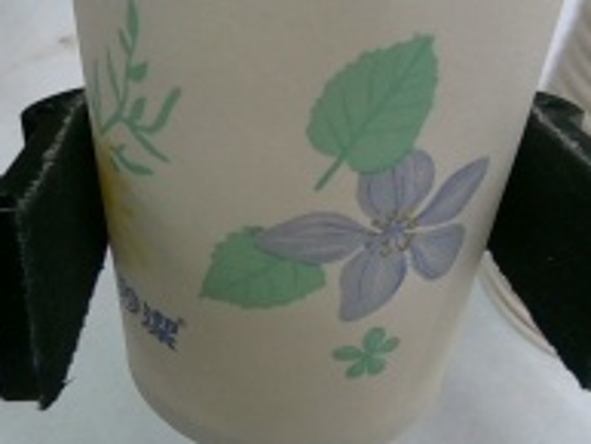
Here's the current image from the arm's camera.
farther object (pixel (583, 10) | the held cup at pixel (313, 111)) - Pixel (583, 10).
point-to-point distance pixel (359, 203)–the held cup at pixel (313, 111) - 1.3 cm.
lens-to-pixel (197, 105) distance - 7.0 cm.
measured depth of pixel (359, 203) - 7.7 cm.
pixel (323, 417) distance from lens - 9.6 cm.
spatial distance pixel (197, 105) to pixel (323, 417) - 4.9 cm.
